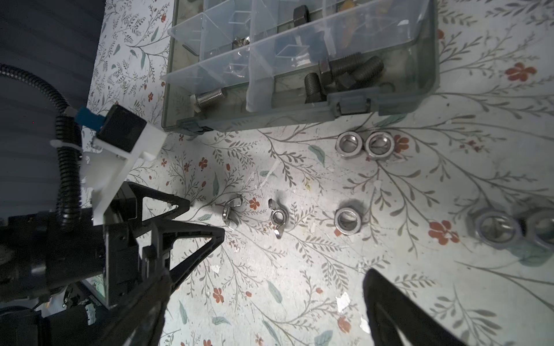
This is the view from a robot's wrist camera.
- How far is the surface at x=465, y=263 from me, looking through this camera, in millimeters? Just the number.
= 149
- distance from camera to the surface at x=151, y=99, in millimeters? Just the number.
= 375
- Guess how far the surface at x=403, y=90 is from the lens. In millimeters, please. Just the number.
= 179
- Tell which is farther away: the surface at x=81, y=227 or the surface at x=209, y=21.
= surface at x=209, y=21
